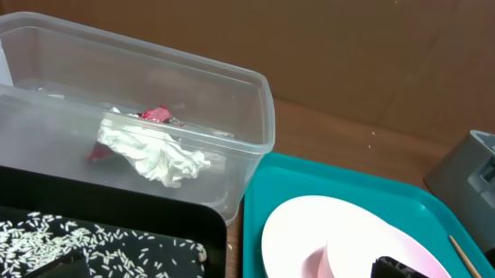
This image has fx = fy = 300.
Question for the scene: gripper goes 8 cm ahead in its facing direction — is the spot at [338, 254] still beyond it? Yes
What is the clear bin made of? It seems to be made of translucent plastic.
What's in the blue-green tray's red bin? There's no red bin in the blue-green tray; it holds a white and pale pink item.
Does the spot at [338, 254] lie on the left-hand or right-hand side of the gripper? right
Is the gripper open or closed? It looks open.
